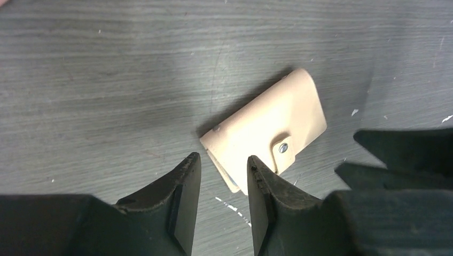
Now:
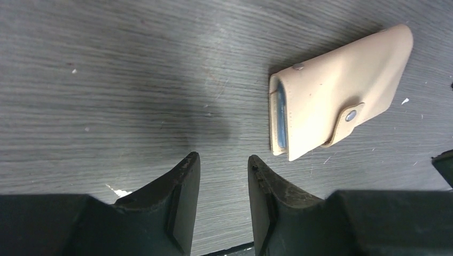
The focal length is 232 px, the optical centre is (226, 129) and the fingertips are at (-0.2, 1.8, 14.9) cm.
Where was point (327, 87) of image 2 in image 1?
[247, 135]
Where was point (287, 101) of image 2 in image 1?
[214, 156]
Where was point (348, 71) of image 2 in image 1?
[260, 119]
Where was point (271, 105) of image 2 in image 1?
[211, 157]
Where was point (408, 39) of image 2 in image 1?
[308, 79]
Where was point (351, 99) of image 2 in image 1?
[279, 135]
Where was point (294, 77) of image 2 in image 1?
[214, 138]
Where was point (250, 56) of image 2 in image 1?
[177, 131]
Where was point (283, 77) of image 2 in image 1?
[205, 141]
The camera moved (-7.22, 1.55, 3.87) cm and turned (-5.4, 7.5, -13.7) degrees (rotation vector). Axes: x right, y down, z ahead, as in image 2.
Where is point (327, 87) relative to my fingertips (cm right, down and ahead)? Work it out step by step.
Same point in image 1: (247, 135)
Lens distortion: small
Without the rotation = (247, 135) rotated by (5.4, -7.5, 13.7) degrees = (217, 114)
Parallax in x = 217 − 327 = -110 px
Pixels from centre = 217 − 226 = -9 px
Depth = (focal length × move right − pixels from centre × move ahead) ÷ parallax = (232 × (-7.22) − (-9) × 3.87) ÷ (-110) = (-1675.04 − (-34.83)) ÷ (-110) = -1640.21 ÷ (-110) = 14.9 cm
Right of the camera = (x − centre x) × depth ÷ focal length = (327 − 226) × 14.9 ÷ 232 = 6.5 cm
Down from the camera = (y − centre y) × depth ÷ focal length = (87 − 129) × 14.9 ÷ 232 = -2.7 cm
Offset = (right, down, depth) − fingertips = (6.5, -2.7, 14.9) − (-0.2, 1.8, 14.9) = (6.7, -4.5, 0.0) cm
Between the fingers? no
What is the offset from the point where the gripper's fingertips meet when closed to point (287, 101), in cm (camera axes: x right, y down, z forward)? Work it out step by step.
Same point in image 1: (214, 156)
Lens distortion: small
Without the rotation = (214, 156) rotated by (5.4, -7.5, 13.7) degrees = (180, 127)
Parallax in x = 180 − 287 = -107 px
Pixels from centre = 180 − 226 = -46 px
Depth = (focal length × move right − pixels from centre × move ahead) ÷ parallax = (232 × (-7.22) − (-46) × 3.87) ÷ (-107) = (-1675.04 − (-178.02)) ÷ (-107) = -1497.02 ÷ (-107) = 14.0 cm
Right of the camera = (x − centre x) × depth ÷ focal length = (287 − 226) × 14.0 ÷ 232 = 3.7 cm
Down from the camera = (y − centre y) × depth ÷ focal length = (101 − 129) × 14.0 ÷ 232 = -1.7 cm
Offset = (right, down, depth) − fingertips = (3.7, -1.7, 14.0) − (-0.2, 1.8, 14.9) = (3.9, -3.5, -0.9) cm
Between the fingers? no
